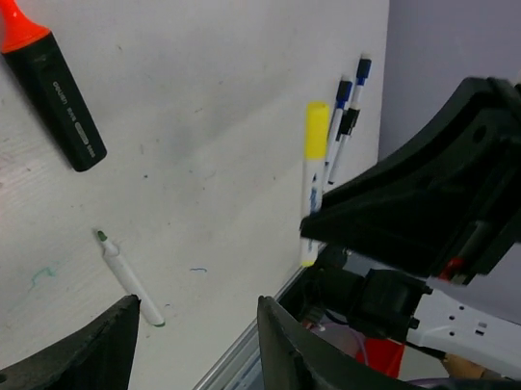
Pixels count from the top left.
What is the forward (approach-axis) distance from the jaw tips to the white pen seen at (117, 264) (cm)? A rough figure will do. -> Estimated 8 cm.
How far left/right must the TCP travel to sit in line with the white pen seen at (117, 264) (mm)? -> 67 mm left to line up with the white pen seen at (117, 264).
